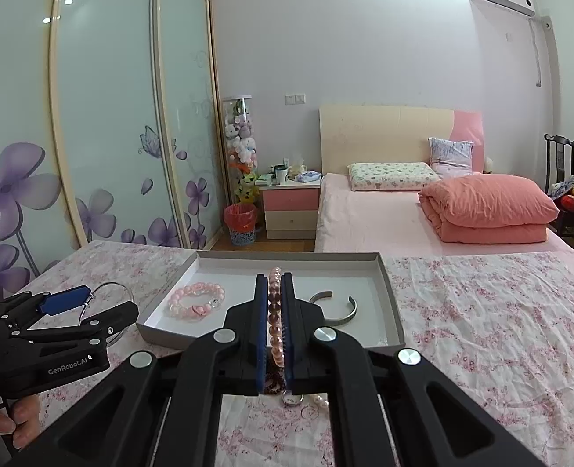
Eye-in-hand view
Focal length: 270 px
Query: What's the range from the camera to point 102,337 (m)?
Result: 0.134
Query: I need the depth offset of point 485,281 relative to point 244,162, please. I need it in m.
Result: -1.785
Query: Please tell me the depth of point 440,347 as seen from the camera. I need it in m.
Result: 0.272
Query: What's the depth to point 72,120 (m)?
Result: 0.792
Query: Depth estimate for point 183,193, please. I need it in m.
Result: 1.730
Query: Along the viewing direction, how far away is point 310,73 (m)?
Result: 1.957
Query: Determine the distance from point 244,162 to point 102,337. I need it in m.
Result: 2.128
